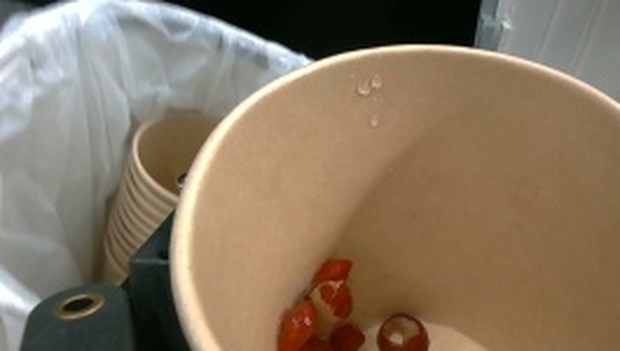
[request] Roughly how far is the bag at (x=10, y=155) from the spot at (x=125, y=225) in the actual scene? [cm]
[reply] Approximately 7.8 cm.
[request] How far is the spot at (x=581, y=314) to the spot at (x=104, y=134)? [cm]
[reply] It comes to 23.8 cm.
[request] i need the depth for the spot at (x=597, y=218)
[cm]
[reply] Approximately 8.6 cm.
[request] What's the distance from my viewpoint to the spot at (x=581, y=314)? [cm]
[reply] It's roughly 9.2 cm from the lens.
